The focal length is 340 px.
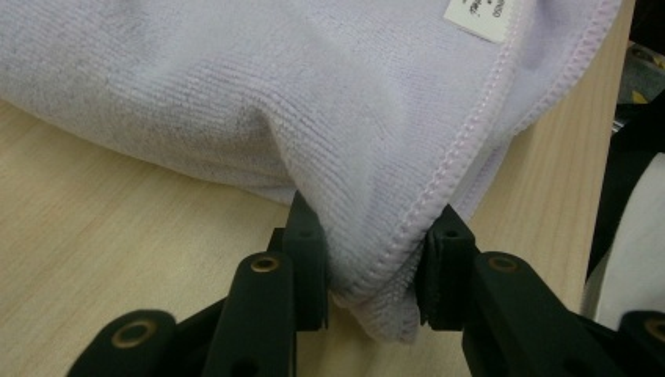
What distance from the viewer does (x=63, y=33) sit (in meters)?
0.089

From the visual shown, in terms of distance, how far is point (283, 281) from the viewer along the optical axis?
63 millimetres

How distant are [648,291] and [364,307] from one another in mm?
181

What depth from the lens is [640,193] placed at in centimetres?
19.5

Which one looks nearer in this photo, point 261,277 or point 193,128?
point 261,277

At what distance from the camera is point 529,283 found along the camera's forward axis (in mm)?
62

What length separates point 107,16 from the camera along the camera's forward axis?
0.094 m

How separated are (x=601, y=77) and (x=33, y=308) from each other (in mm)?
272

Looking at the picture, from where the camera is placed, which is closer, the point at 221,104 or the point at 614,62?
the point at 221,104

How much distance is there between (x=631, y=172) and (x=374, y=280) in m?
0.215

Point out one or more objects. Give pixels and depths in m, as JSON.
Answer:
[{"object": "towel", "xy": [275, 95], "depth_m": 0.087}]

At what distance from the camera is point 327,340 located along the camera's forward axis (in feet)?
0.397

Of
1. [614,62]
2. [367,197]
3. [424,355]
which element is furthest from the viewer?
[614,62]

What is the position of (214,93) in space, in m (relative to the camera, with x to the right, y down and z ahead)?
(-0.031, -0.025, 0.088)

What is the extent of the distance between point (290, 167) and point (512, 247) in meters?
0.103

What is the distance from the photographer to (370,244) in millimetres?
81

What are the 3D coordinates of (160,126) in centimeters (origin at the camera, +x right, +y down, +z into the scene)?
(-4.8, -1.7, 9.4)

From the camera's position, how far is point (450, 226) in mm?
78
